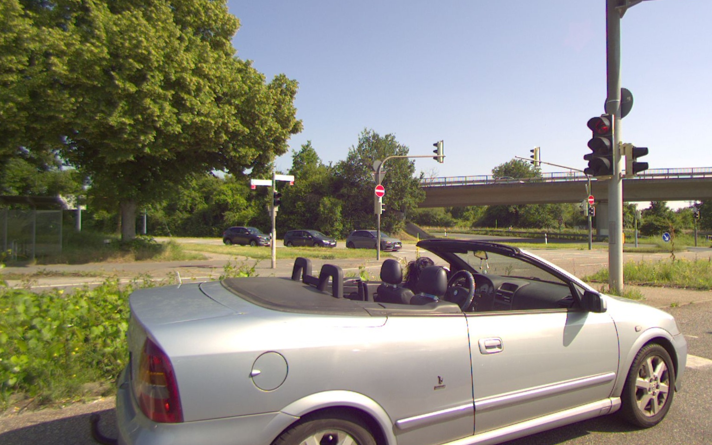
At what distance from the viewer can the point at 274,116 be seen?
2189 centimetres

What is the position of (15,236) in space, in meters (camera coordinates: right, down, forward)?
(-16.66, 0.64, 23.92)

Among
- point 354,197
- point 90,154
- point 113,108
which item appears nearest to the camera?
point 113,108

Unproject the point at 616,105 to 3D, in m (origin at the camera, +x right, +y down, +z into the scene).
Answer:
(5.09, -2.21, 8.48)

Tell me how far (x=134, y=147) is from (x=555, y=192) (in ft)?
157

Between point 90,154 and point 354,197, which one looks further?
point 354,197

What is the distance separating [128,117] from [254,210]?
119 ft

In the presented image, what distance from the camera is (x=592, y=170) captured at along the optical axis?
8364mm

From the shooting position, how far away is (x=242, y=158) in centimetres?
2029

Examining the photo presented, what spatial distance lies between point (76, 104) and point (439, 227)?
66.5 meters

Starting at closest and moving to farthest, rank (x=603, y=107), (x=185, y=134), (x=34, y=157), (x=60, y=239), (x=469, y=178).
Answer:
(x=603, y=107) < (x=185, y=134) < (x=60, y=239) < (x=34, y=157) < (x=469, y=178)

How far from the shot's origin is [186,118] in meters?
17.9

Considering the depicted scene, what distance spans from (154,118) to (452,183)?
41.7 meters

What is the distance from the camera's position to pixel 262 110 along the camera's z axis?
814 inches

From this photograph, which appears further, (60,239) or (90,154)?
(60,239)

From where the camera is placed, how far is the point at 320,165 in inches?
2101

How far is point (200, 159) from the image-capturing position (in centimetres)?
2186

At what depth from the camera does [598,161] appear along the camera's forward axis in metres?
8.32

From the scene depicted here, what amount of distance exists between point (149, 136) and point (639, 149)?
1685 centimetres

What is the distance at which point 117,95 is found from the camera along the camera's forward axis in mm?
17210

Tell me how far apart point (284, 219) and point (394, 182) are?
1276 centimetres

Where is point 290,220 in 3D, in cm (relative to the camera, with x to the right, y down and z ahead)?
(-707, -27, 5056)

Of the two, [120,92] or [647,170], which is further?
[647,170]
